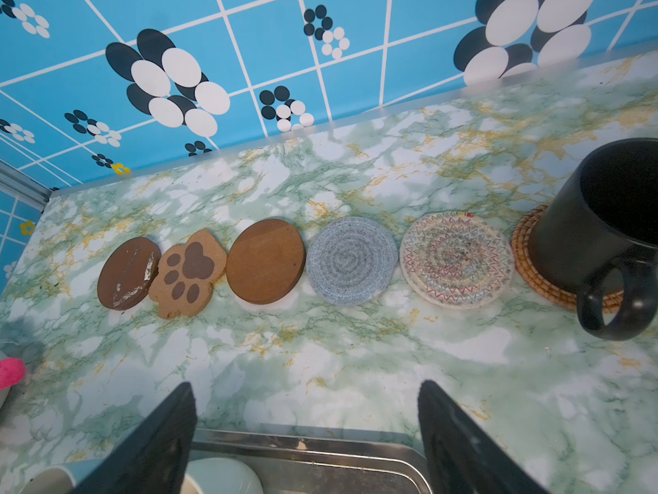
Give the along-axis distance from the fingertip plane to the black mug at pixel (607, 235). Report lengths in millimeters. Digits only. 108
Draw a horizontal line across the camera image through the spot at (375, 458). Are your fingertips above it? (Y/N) Y
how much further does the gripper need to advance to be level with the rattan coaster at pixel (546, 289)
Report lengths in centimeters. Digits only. 15.4
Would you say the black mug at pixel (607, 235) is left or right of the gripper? right
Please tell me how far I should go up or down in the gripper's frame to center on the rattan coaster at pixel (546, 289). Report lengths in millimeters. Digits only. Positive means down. 70
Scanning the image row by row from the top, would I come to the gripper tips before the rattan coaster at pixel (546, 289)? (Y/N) N
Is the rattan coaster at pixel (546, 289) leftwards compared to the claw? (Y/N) N
